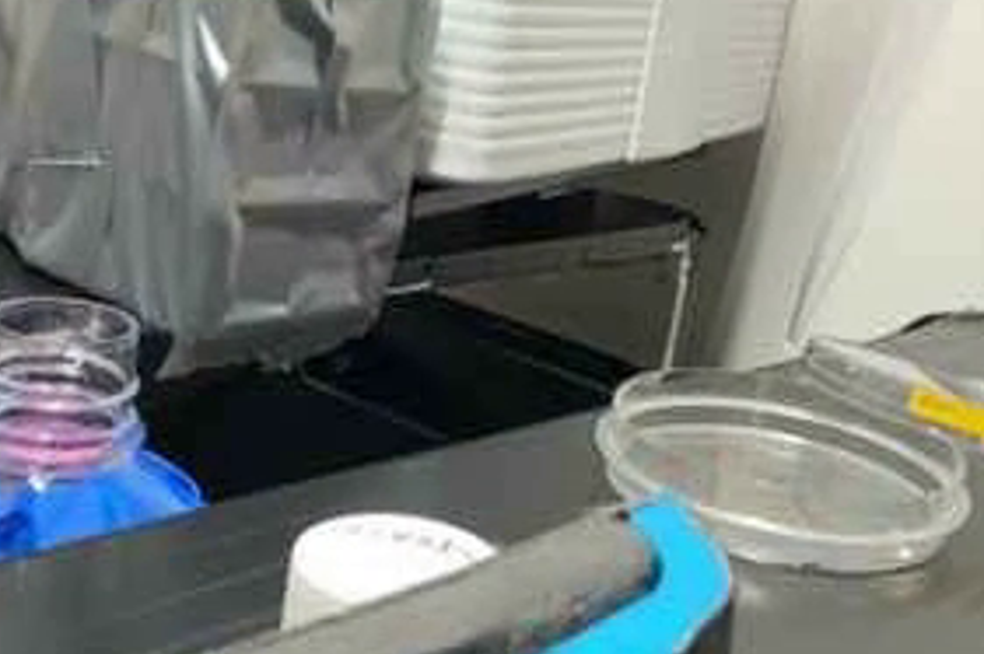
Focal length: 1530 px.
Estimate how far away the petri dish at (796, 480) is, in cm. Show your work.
Physical size ≈ 9.5 cm
Edge pixels: (620, 389), (941, 545)
Apparent size = √((941 - 620)² + (545 - 389)²) = 357 px
Distance = focal length × physical size / apparent size = 1530 × 9.5 / 357 = 40.7 cm
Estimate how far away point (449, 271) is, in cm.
59.8
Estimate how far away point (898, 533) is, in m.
0.378
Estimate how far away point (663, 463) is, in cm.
38.8
